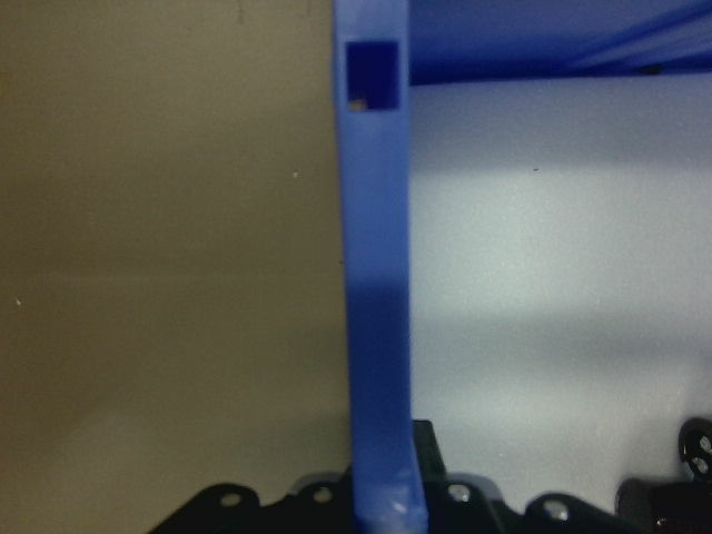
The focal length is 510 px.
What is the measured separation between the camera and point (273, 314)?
0.771ft

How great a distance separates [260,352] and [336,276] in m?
0.050

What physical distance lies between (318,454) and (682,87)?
0.233 metres

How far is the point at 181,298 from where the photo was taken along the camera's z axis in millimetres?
231

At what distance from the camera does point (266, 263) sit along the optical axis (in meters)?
0.229

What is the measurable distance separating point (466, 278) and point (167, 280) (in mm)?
133

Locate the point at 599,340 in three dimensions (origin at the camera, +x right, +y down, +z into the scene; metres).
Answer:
(0.111, 0.035, 0.239)

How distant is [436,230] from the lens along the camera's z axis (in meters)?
0.225

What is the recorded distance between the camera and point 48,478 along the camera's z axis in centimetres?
24.7

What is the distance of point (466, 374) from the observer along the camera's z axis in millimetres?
238

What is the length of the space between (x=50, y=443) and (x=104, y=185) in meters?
0.127

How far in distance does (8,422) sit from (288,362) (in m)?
0.134

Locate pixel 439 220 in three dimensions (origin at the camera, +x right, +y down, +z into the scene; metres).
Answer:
(0.035, -0.020, 0.224)

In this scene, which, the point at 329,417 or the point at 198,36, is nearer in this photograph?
the point at 198,36

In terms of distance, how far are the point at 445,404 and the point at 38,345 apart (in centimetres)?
18.8

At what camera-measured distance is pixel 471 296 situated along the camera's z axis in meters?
0.230

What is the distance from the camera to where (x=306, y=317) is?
236 millimetres

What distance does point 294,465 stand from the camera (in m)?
0.252

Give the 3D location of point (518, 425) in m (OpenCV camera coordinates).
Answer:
(0.076, 0.077, 0.247)
